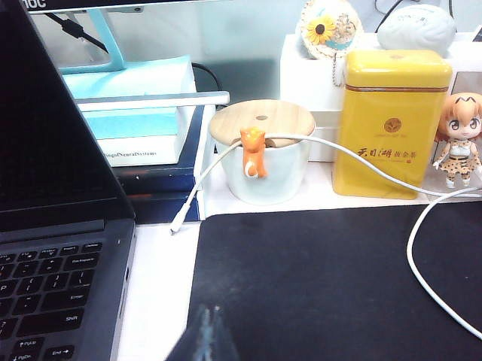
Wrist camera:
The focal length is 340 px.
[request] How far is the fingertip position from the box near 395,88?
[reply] 10.4 inches.
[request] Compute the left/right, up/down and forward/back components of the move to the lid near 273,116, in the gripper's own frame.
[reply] Right by 1.2 inches / down by 1.7 inches / forward by 10.3 inches.
